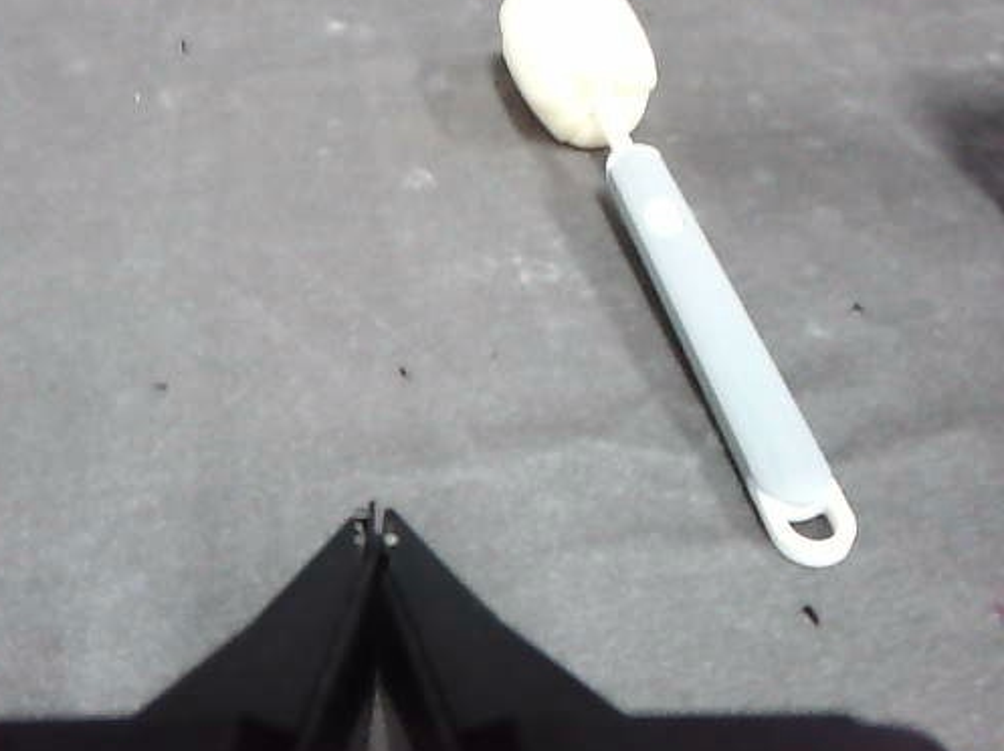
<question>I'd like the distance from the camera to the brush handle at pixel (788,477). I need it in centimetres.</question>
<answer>Roughly 22.9 cm from the viewpoint.</answer>
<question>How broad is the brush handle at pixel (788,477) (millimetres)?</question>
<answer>That'd be about 20 mm.</answer>
